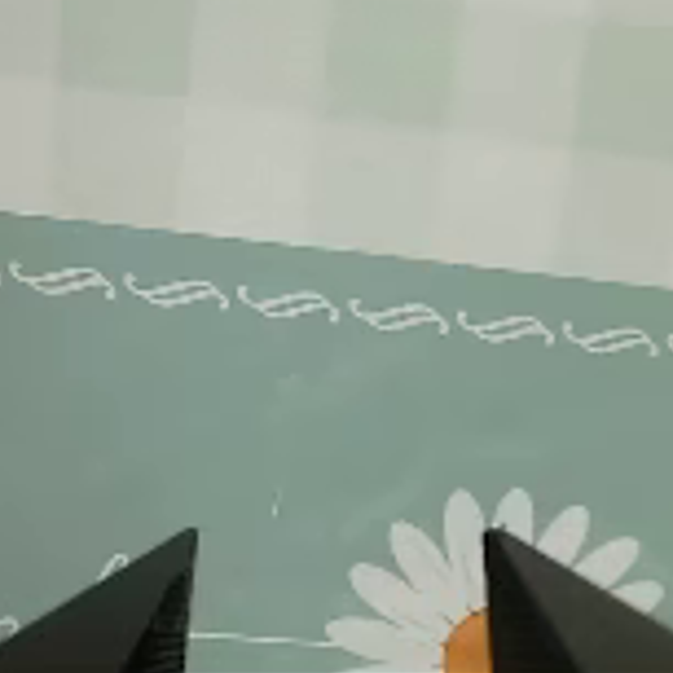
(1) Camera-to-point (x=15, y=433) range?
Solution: 32.2 cm, roughly.
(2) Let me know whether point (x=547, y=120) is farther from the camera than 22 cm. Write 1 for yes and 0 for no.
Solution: 1
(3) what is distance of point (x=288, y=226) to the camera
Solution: Point (x=288, y=226) sits about 31.9 cm away.
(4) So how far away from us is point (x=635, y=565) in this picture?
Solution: Close to 34.8 cm.
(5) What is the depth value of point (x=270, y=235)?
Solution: Around 31.9 cm.
